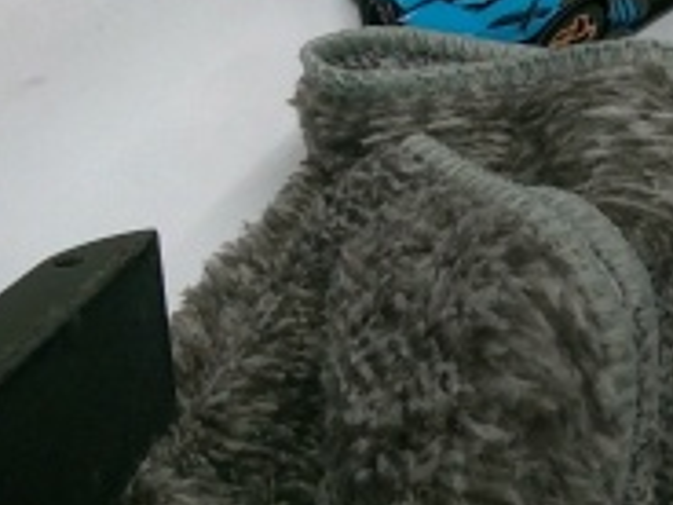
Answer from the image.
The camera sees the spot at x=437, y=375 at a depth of 9.3cm.
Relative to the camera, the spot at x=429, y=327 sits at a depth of 9.8cm.
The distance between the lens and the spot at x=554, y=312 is 9.2cm.
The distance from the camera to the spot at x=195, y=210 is 18.1cm.
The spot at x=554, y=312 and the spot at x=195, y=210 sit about 10.6cm from each other.
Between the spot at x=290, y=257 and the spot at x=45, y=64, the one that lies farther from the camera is the spot at x=45, y=64.
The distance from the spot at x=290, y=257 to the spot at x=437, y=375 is 6.8cm.
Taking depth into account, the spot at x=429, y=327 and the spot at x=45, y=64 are 14.9cm apart.
